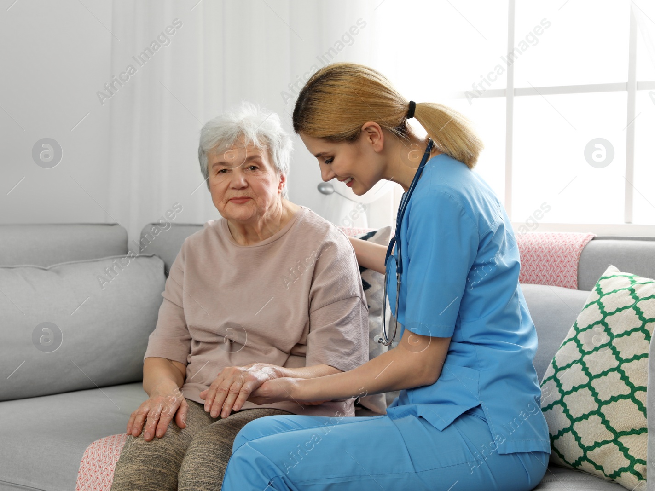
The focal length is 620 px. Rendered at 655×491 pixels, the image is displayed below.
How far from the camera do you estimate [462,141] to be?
126 cm

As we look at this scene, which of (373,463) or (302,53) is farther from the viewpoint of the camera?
(302,53)

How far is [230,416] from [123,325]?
75 cm

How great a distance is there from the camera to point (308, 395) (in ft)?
4.25

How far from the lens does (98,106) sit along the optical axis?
301 centimetres

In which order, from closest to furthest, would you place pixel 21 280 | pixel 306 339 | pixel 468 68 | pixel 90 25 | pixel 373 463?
pixel 373 463 → pixel 306 339 → pixel 21 280 → pixel 468 68 → pixel 90 25

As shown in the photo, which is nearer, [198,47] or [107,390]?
[107,390]

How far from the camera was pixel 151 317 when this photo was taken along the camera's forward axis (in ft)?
7.06

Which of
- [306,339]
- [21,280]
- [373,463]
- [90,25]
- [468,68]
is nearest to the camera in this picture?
[373,463]

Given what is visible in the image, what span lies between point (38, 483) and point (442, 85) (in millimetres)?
1982

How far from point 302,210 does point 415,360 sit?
75 centimetres

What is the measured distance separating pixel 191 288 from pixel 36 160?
4.72ft

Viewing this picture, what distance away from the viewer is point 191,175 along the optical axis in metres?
3.08

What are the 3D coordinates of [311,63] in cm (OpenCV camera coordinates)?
(-7, -82, 278)

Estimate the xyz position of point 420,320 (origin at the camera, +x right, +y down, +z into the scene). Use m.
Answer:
(0.17, 0.14, 1.17)

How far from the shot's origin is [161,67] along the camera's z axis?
3.07 m

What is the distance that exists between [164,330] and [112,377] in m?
0.44

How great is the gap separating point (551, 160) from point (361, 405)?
137 centimetres

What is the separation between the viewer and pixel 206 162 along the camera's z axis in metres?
1.79

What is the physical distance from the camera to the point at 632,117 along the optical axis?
2.31m

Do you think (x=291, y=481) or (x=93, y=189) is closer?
(x=291, y=481)

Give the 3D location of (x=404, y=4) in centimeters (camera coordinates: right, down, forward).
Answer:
(32, -101, 258)

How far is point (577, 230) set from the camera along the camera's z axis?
94.4 inches
